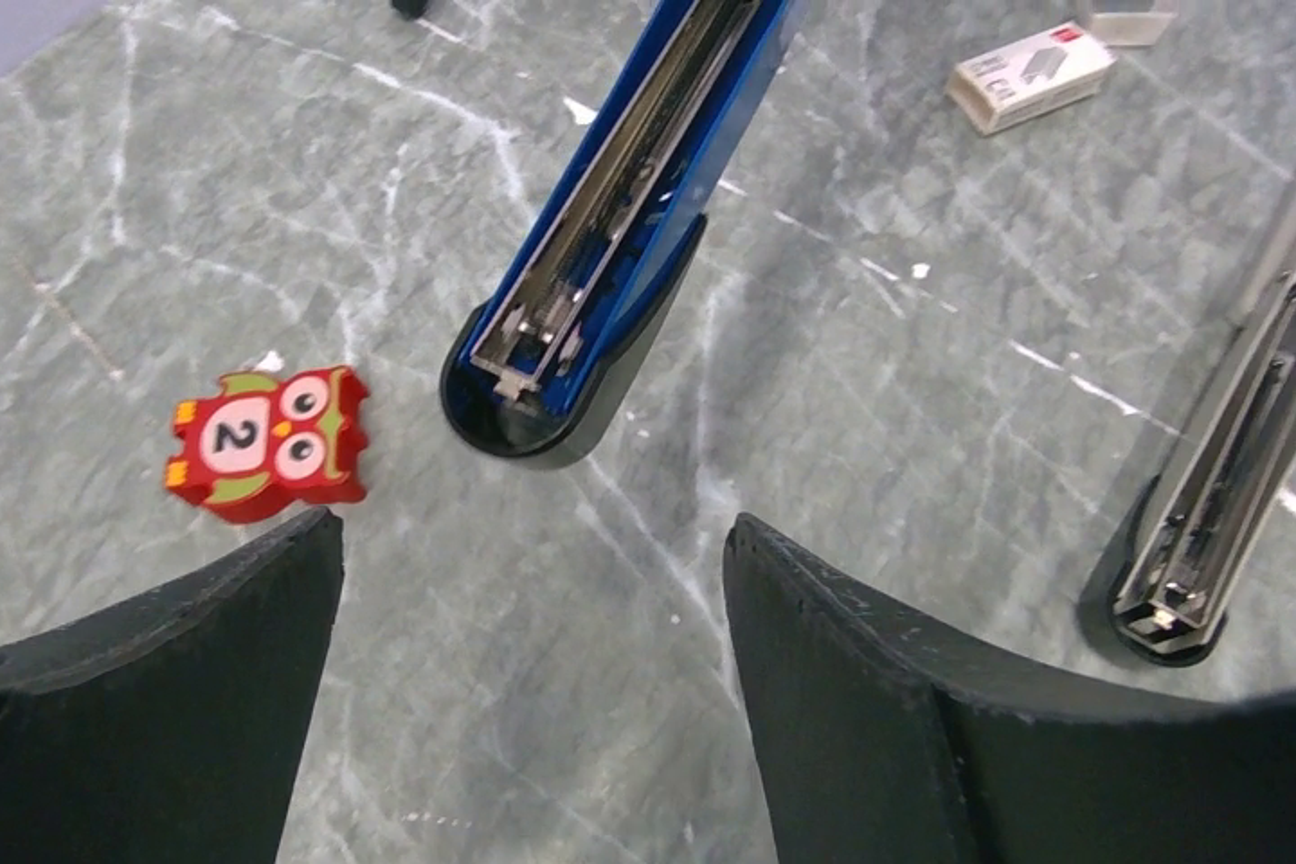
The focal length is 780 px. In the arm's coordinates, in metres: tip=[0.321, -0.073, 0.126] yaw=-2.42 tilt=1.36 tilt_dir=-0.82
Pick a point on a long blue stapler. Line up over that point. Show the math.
Long blue stapler: pixel (551, 346)
Where the gripper would land: (599, 651)
Gap right in the image ≈ 0.009 m (measured in the arm's xy plane; from this camera angle, the point appears left of the landing spot)
Gap up in the image ≈ 0.020 m
Image right, in the arm's axes = (cos(yaw), sin(yaw)) = (cos(-2.42), sin(-2.42)) = (-0.751, -0.661)
Image up, in the arm's axes = (-sin(yaw), cos(yaw)) = (0.661, -0.751)
Move = gap right × image right + gap up × image up = 0.009 × (-0.751, -0.661) + 0.020 × (0.661, -0.751) = (0.006, -0.021) m
Target = tip + move = (0.321, -0.073) + (0.006, -0.021) = (0.327, -0.094) m
Length of the move = √(0.006² + (-0.021)²) = 0.022 m
Lined up before moving (within 0.02 m)? 0.022 ≥ 0.02, so no
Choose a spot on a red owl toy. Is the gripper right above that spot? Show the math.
Red owl toy: pixel (270, 436)
Where the gripper would land: (599, 651)
Gap right in the image ≈ -0.116 m
Gap up in the image ≈ 0.074 m
Image right, in the arm's axes = (cos(yaw), sin(yaw)) = (cos(-2.42), sin(-2.42)) = (-0.751, -0.661)
Image up, in the arm's axes = (-sin(yaw), cos(yaw)) = (0.661, -0.751)
Move = gap right × image right + gap up × image up = -0.116 × (-0.751, -0.661) + 0.074 × (0.661, -0.751) = (0.136, 0.021) m
Target = tip + move = (0.321, -0.073) + (0.136, 0.021) = (0.457, -0.052) m
Length of the move = √(0.136² + 0.021²) = 0.138 m
Lined up (within 0.02 m)? 0.138 ≥ 0.02, so no
